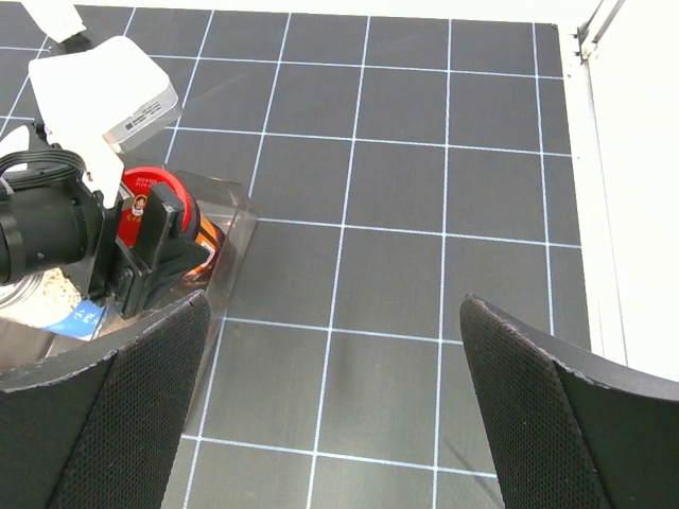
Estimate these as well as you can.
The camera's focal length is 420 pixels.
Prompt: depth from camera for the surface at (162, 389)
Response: 11.2cm

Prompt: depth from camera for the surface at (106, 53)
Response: 20.4cm

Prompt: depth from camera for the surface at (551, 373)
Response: 8.6cm

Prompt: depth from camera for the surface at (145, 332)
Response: 10.4cm

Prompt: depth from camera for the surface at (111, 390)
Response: 8.7cm

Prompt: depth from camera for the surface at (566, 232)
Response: 41.8cm

